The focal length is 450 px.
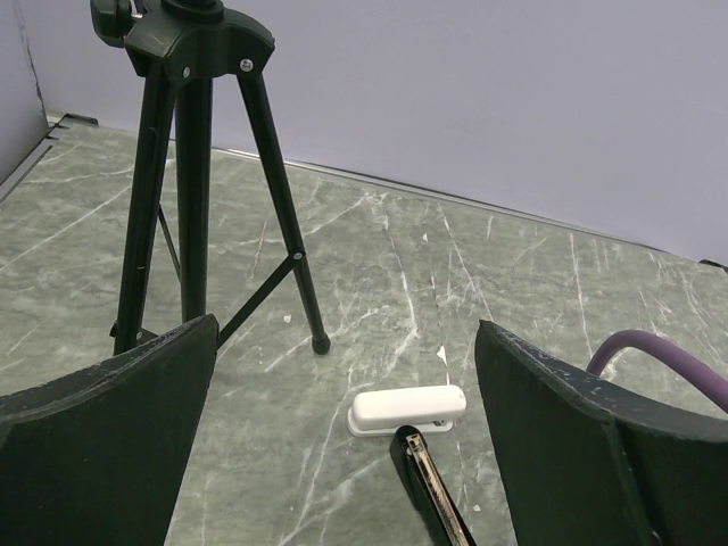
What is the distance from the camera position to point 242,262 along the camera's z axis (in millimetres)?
517

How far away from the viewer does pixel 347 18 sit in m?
0.560

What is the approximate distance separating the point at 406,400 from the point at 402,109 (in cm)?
42.9

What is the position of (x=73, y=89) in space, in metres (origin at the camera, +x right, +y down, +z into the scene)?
(-0.395, -0.255, 0.601)

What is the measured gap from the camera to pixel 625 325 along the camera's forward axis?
0.624 meters

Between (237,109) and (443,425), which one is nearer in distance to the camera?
(443,425)

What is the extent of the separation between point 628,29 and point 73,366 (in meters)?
0.729

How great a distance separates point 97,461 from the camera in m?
0.083

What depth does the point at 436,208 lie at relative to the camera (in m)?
0.694

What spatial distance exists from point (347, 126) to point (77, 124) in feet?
1.227

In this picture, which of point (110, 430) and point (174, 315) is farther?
point (174, 315)

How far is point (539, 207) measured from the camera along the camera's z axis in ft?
2.505

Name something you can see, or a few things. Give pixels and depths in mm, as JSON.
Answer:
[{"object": "black tripod", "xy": [188, 171], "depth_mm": 252}]

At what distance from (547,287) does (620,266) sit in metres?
0.183

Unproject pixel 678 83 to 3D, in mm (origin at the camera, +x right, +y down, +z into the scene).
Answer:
(433, -264, 604)

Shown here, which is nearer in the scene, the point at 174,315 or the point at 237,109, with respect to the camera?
the point at 174,315

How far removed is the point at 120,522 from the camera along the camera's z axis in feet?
0.299

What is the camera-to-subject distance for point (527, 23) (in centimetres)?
55.7
